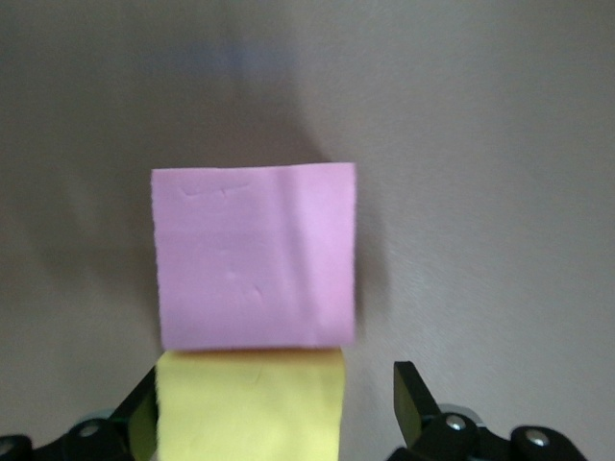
1. Which is the more distant of point <134, 94> and the yellow block at <250, 403>? Reply in plain English.
As for point <134, 94> and the yellow block at <250, 403>, the farther away is point <134, 94>.
2. Which one's nearer, the pink block at <255, 254> or point <70, 347>? Reply in plain English.
In the comparison between the pink block at <255, 254> and point <70, 347>, the closer to the camera is the pink block at <255, 254>.
3. closest to cam between point <73, 158> and point <197, 176>? Reply in plain English.
Of point <197, 176> and point <73, 158>, the one nearer the lens is point <197, 176>.
4. Looking at this photo, what's the depth of point <440, 120>? Reply in plain English.
The range from the camera to point <440, 120> is 16.6 cm.
5. In three-dimensional space, how far apart are the pink block at <255, 254> and the yellow block at <250, 403>? Reply in plain English.
The straight-line distance between the pink block at <255, 254> and the yellow block at <250, 403> is 5.1 cm.
6. Depth-wise, point <469, 380> or point <215, 294>: which comes first? Reply in plain English.
Depth-wise, of point <469, 380> and point <215, 294>, the nearer is point <215, 294>.
7. Find the real distance, not the image one, between point <440, 120> and point <197, 176>. Reply in plain English.
As the crow flies, point <440, 120> to point <197, 176> is 11.2 cm.
